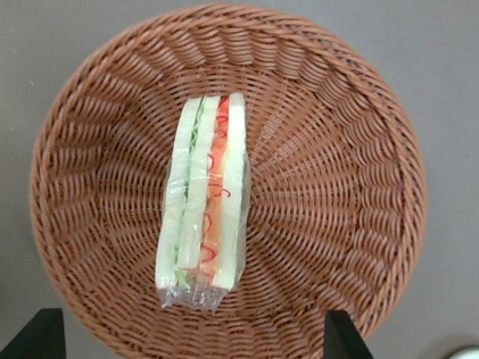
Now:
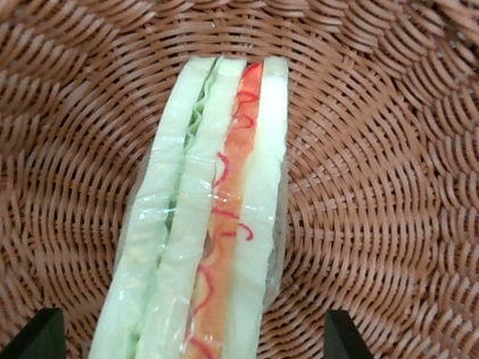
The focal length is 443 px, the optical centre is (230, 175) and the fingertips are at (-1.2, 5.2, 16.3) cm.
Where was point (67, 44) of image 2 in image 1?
[114, 102]
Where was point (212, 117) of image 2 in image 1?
[202, 134]
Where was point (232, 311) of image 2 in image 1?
[222, 230]
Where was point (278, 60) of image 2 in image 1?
[237, 95]
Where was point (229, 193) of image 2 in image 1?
[216, 174]
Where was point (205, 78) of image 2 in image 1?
[196, 112]
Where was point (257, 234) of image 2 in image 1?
[233, 193]
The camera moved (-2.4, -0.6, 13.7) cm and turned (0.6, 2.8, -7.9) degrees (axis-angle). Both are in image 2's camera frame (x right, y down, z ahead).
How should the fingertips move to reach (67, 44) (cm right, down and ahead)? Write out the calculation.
In image 1: (114, 102)
Lens distortion: small
Corrected for the turn = (114, 102) rotated by (-0.6, -2.8, 7.9) degrees = (102, 89)
Shift in y = 89 − 44 = 45 px
Pixels from centre = 89 − 175 = -86 px
Depth = (focal length × move down − pixels from centre × move ahead) / shift = (443 × (-0.6) − (-86) × 13.7) / 45 = (-265.8 − (-1178.2)) / 45 = 912.4 / 45 = 20.3 cm
Right of the camera = (x − centre x) × depth / focal length = (67 − 230) × 20.3 / 443 = -7.5 cm
Down from the camera = (y − centre y) × depth / focal length = (44 − 175) × 20.3 / 443 = -6.0 cm
Offset = (right, down, depth) − fingertips = (-7.5, -6.0, 20.3) − (-1.2, 5.2, 16.3) = (-6.3, -11.2, 4.0) cm
Would closing now pinch that exact spot? no
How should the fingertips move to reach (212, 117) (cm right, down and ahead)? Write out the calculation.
In image 1: (202, 134)
Lens distortion: small
Corrected for the turn = (202, 134) rotated by (-0.6, -2.8, 7.9) degrees = (186, 134)
Shift in x = 186 − 212 = -26 px
Pixels from centre = 186 − 230 = -44 px
Depth = (focal length × move right − pixels from centre × move ahead) / shift = (443 × (-2.4) − (-44) × 13.7) / (-26) = (-1063.2 − (-602.8)) / (-26) = -460.4 / (-26) = 17.7 cm
Right of the camera = (x − centre x) × depth / focal length = (212 − 230) × 17.7 / 443 = -0.7 cm
Down from the camera = (y − centre y) × depth / focal length = (117 − 175) × 17.7 / 443 = -2.3 cm
Offset = (right, down, depth) − fingertips = (-0.7, -2.3, 17.7) − (-1.2, 5.2, 16.3) = (0.5, -7.5, 1.4) cm
Would closing now pinch that exact spot? no
